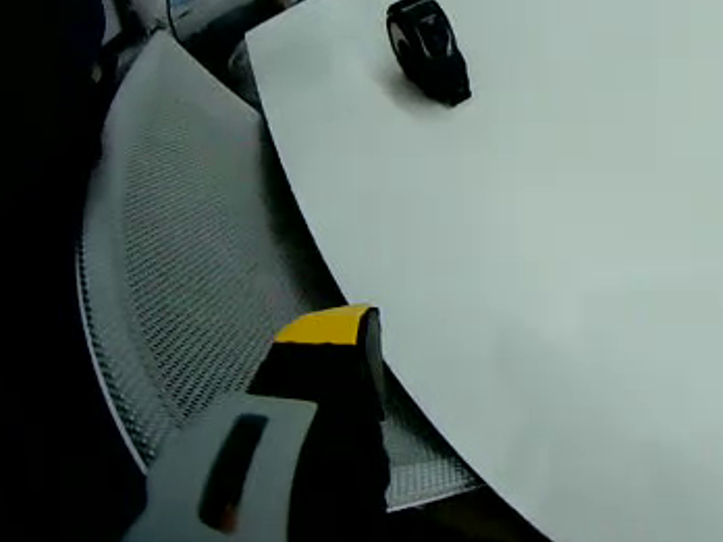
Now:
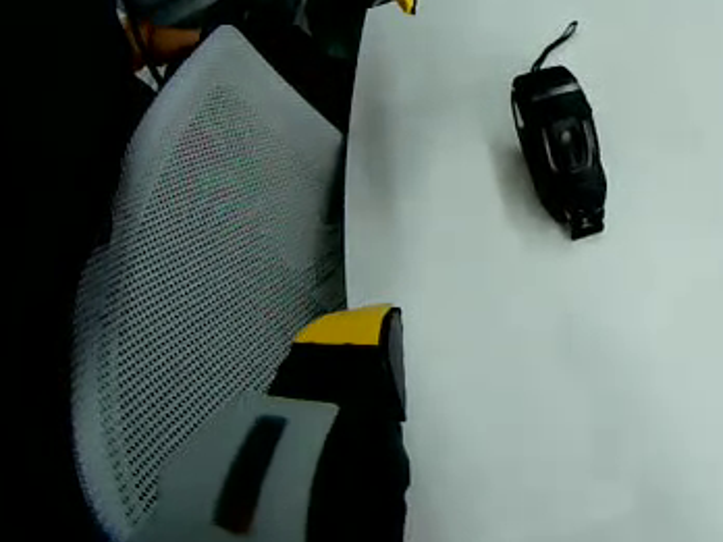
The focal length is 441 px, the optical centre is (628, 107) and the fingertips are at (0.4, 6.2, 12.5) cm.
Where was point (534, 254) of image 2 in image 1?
[422, 124]
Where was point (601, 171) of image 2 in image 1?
[459, 53]
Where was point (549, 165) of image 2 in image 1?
[424, 53]
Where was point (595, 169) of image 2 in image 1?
[455, 52]
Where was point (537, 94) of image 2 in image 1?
[404, 7]
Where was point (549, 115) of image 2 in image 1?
[416, 17]
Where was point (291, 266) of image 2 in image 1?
[251, 224]
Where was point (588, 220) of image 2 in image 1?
[459, 88]
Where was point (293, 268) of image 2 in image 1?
[254, 225]
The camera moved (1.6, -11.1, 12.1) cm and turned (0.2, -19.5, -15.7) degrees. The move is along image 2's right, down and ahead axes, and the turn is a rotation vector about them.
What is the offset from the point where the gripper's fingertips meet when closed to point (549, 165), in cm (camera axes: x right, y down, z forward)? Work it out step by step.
Match in image 1: (424, 53)
Lens distortion: too large to triangulate
Depth: about 27.4 cm
Right of the camera = (x - centre x) * depth / focal length = (549 - 628) * 27.4 / 441 = -4.9 cm
Down from the camera = (y - centre y) * depth / focal length = (165 - 107) * 27.4 / 441 = 3.6 cm
Offset = (right, down, depth) - fingertips = (-4.9, 3.6, 27.4) - (0.4, 6.2, 12.5) = (-5.3, -2.6, 14.9) cm
Between the fingers? no
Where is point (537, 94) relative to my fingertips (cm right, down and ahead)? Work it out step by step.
Match in image 1: (404, 7)
Lens distortion: too large to triangulate
Depth: about 27.0 cm
Right of the camera = (x - centre x) * depth / focal length = (537 - 628) * 27.0 / 441 = -5.6 cm
Down from the camera = (y - centre y) * depth / focal length = (94 - 107) * 27.0 / 441 = -0.8 cm
Offset = (right, down, depth) - fingertips = (-5.6, -0.8, 27.0) - (0.4, 6.2, 12.5) = (-6.0, -7.0, 14.5) cm
Between the fingers? no
